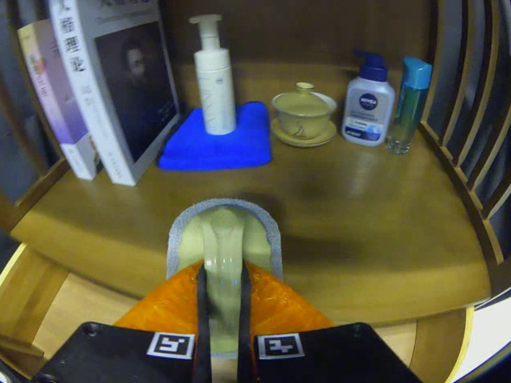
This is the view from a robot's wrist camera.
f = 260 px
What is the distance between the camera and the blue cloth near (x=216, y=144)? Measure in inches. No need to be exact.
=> 12 inches.
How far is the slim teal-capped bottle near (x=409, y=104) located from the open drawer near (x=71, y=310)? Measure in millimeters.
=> 523 millimeters.
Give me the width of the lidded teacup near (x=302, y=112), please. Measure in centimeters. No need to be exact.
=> 7 centimeters.
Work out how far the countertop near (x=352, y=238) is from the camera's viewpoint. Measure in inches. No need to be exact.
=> 8 inches.
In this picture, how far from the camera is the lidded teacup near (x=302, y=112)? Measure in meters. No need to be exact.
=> 0.29 meters.
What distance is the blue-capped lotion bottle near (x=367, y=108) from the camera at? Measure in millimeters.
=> 285 millimeters.
